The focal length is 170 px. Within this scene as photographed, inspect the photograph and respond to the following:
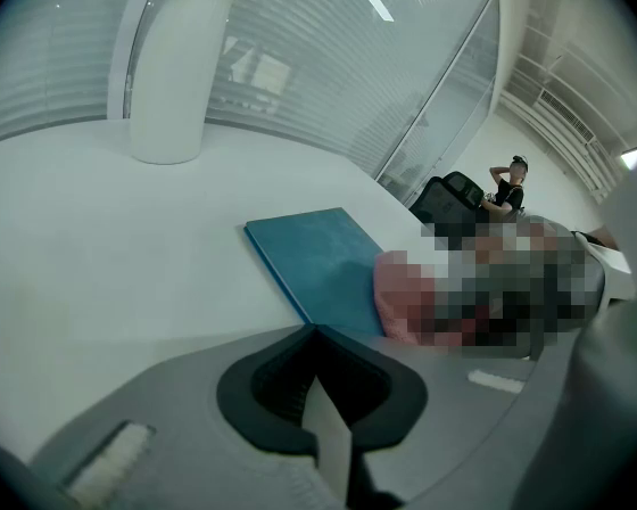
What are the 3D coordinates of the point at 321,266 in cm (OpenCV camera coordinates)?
(0.3, 1.1, 16.0)

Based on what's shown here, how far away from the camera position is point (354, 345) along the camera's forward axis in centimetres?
8.6

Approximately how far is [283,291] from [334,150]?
62.7 centimetres

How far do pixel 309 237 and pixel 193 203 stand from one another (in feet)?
0.40

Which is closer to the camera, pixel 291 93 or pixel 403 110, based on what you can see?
pixel 291 93

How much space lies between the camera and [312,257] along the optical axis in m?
0.16

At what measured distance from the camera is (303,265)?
150mm

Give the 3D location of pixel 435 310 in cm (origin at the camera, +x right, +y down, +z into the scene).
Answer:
(9.5, 4.6, 12.4)

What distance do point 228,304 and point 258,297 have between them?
23mm

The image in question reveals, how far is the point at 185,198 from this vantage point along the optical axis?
0.14 metres

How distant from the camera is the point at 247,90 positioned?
0.27 meters

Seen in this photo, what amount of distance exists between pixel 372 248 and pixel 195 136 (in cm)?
27.6

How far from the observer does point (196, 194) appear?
0.486 ft

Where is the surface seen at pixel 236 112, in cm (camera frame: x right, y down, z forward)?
(-18.7, -32.6, 29.4)

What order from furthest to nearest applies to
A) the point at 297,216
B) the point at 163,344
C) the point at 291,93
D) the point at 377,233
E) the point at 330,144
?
the point at 330,144, the point at 291,93, the point at 377,233, the point at 297,216, the point at 163,344

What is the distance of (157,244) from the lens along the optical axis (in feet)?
0.33

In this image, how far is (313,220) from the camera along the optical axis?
0.20 m

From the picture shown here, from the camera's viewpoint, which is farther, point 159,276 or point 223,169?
point 223,169

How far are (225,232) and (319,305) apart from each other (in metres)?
0.10

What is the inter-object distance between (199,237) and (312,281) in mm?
102

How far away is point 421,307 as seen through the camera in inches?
5.17

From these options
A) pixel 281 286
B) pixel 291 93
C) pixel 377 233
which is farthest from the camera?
pixel 291 93

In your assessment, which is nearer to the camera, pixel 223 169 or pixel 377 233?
pixel 223 169
